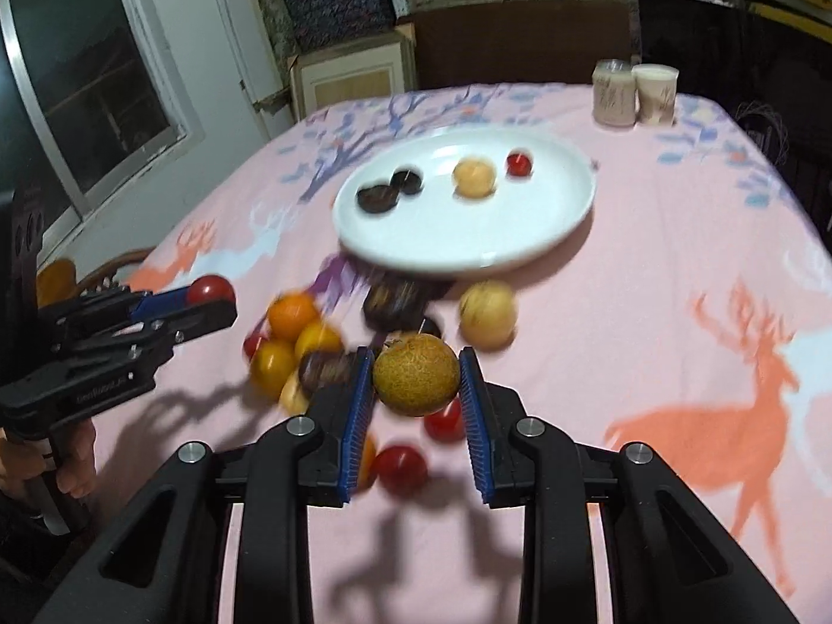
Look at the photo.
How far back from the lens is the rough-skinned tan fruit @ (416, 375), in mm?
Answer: About 108 mm.
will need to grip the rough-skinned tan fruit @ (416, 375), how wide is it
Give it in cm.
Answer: About 2.8 cm.
